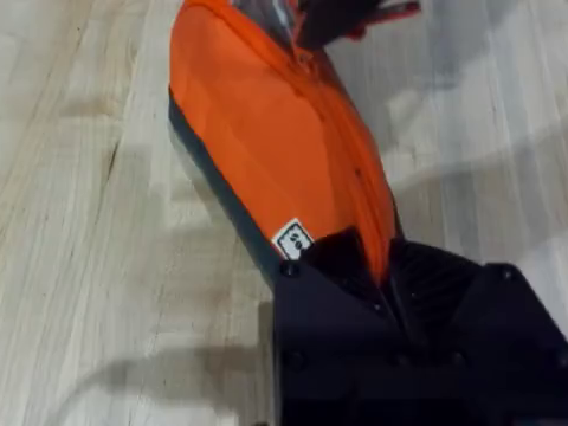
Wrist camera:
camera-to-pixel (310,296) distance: 0.148 m
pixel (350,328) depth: 0.136 m
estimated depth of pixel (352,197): 0.191 m
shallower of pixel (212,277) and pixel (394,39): pixel (212,277)
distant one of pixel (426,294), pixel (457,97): pixel (457,97)
